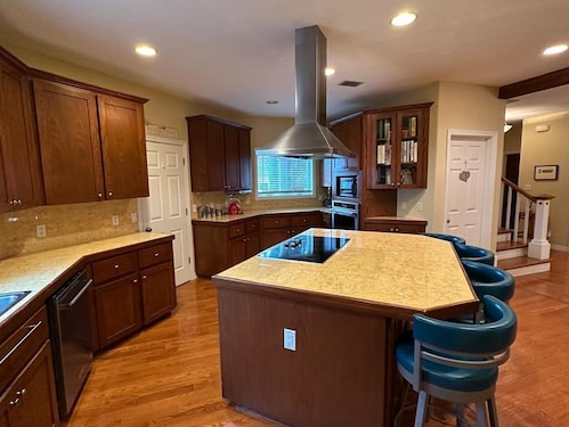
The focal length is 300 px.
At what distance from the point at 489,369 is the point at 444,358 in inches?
9.5

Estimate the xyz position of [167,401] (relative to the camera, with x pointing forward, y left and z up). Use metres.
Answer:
(2.05, 0.80, -1.27)

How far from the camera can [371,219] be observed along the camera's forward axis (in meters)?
4.16

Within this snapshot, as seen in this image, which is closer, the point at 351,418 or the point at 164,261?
the point at 351,418

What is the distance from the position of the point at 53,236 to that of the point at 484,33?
4.05 metres

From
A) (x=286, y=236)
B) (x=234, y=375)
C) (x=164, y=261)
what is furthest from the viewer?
(x=286, y=236)

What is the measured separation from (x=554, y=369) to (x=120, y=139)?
164 inches

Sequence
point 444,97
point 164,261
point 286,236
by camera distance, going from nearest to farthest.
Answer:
point 164,261
point 444,97
point 286,236

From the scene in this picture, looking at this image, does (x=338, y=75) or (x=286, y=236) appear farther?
(x=286, y=236)

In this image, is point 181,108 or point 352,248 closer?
point 352,248

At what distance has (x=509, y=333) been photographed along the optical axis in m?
1.20

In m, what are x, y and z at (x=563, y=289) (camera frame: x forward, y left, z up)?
(3.91, -3.52, -0.96)

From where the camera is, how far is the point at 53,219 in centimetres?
268

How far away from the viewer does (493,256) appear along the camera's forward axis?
2.28 metres

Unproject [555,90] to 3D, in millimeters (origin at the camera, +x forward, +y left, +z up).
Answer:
(4000, -3532, 1609)

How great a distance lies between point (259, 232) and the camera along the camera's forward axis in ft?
16.3

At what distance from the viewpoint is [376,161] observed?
411cm

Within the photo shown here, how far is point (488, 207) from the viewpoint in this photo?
4158mm

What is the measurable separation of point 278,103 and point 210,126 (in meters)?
1.10

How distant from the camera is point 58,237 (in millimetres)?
2722

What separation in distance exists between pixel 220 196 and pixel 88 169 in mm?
2447

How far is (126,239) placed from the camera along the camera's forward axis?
118 inches

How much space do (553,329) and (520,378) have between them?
106 cm
